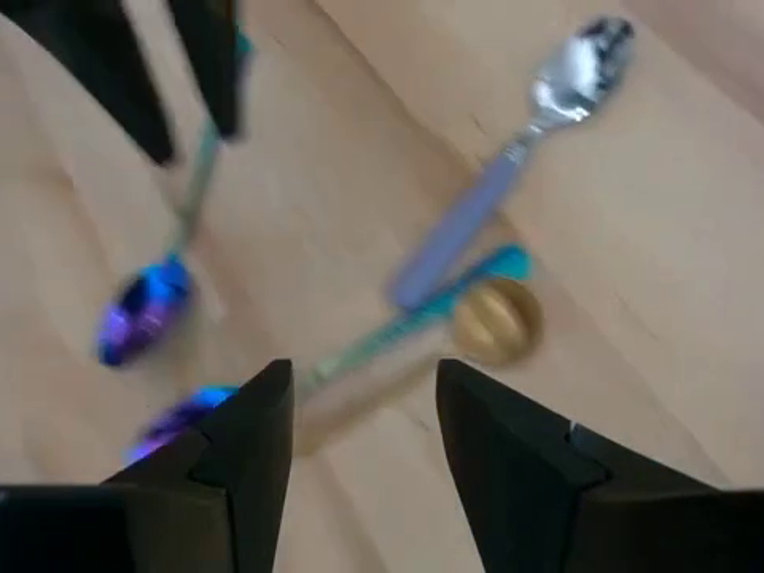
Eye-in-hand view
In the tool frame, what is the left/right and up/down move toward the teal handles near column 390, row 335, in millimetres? 21 mm right, then 50 mm down
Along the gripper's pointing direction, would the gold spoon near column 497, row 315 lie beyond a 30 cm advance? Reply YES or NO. NO
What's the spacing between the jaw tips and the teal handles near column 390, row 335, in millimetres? 137 mm
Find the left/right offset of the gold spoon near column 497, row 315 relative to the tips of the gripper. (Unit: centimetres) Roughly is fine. 6 cm right
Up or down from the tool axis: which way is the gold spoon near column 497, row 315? down
